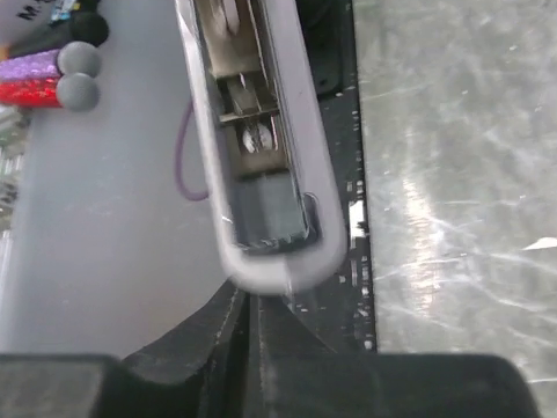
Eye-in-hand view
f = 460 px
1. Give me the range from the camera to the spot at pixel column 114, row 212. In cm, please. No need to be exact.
51
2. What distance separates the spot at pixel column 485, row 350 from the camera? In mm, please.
287
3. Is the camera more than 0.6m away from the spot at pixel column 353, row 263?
No
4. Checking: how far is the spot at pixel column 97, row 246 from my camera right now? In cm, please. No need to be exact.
51
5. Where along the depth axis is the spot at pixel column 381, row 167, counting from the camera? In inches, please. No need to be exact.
14
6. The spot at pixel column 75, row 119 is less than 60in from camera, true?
Yes
